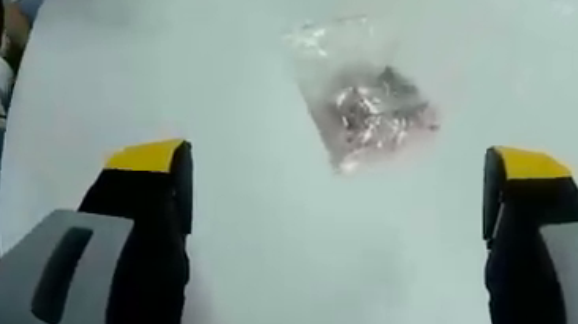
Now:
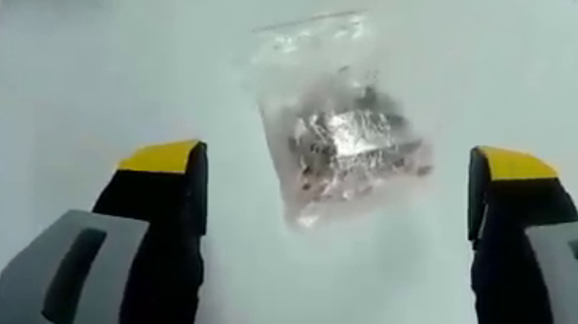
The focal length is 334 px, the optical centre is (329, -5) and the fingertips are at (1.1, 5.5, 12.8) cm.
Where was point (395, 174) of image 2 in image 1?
[413, 128]
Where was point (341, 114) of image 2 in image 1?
[368, 86]
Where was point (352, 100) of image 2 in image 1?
[375, 76]
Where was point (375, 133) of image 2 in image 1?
[396, 98]
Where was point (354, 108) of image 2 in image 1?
[377, 82]
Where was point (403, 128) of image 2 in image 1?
[417, 93]
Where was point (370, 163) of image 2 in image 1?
[394, 120]
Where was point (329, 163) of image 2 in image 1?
[364, 120]
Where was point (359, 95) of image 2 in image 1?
[380, 72]
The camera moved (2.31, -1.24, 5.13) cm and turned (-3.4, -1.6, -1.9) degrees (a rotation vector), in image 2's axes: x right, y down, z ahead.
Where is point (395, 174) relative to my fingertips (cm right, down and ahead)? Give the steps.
Same point in image 1: (413, 128)
Lens distortion: too large to triangulate
Depth by eye ≈ 13.7 cm
Right of the camera ≈ 3.1 cm
Down from the camera ≈ 8.3 cm
Offset = (right, down, depth) − fingertips = (3.1, 8.3, 13.7) − (1.1, 5.5, 12.8) = (2.0, 2.8, 0.9) cm
Would closing now pinch that exact spot? no
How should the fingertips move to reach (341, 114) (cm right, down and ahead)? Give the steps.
Same point in image 1: (368, 86)
Lens distortion: small
Without the rotation = (368, 86) rotated by (3.4, 1.6, 1.9) degrees = (374, 67)
Parallax in y = 67 − 114 = -47 px
Pixels from centre = 67 − (-5) = 72 px
Depth = (focal length × move down − pixels from centre × move ahead) ÷ parallax = (334 × (-1.24) − 72 × 5.13) ÷ (-47) = (-414.16 − 369.36) ÷ (-47) = -783.52 ÷ (-47) = 16.7 cm
Right of the camera ≈ 0.6 cm
Down from the camera ≈ 6.2 cm
Offset = (right, down, depth) − fingertips = (0.6, 6.2, 16.7) − (1.1, 5.5, 12.8) = (-0.5, 0.7, 3.9) cm
Would closing now pinch that exact spot? no
